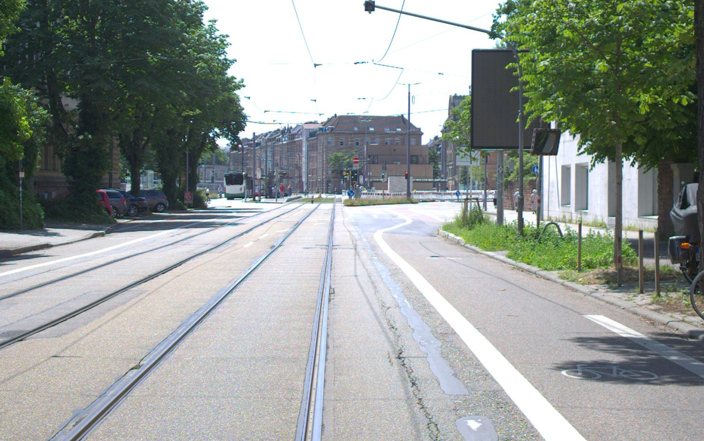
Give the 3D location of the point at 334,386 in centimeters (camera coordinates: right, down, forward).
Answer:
(-14, 129, 1044)

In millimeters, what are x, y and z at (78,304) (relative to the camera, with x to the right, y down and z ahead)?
(-3710, 1125, 17978)

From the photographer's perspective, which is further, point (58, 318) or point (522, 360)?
point (58, 318)

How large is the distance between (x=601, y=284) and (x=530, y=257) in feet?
25.1

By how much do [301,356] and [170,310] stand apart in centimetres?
487

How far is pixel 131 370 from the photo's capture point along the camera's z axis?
37.2ft

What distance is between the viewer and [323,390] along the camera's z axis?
10513 mm

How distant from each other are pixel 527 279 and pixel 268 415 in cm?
1487

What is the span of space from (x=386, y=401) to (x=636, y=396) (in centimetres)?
204

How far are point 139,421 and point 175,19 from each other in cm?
5321

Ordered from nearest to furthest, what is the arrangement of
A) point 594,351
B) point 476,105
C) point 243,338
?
point 594,351
point 243,338
point 476,105

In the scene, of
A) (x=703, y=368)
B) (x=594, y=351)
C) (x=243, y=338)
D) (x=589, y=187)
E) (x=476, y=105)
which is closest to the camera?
(x=703, y=368)

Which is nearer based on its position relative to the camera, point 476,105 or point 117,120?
point 476,105

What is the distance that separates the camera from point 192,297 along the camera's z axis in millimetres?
19010

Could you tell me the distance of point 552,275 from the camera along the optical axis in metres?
24.7

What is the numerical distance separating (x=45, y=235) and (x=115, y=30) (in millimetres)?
15679

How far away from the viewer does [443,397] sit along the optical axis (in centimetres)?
979

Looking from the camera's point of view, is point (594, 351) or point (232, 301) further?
point (232, 301)

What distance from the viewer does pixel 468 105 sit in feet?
159

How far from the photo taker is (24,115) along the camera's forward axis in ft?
116

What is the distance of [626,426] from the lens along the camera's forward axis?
892cm

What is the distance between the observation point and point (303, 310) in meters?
17.2

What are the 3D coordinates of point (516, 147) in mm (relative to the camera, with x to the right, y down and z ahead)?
(5120, -2234, 41255)
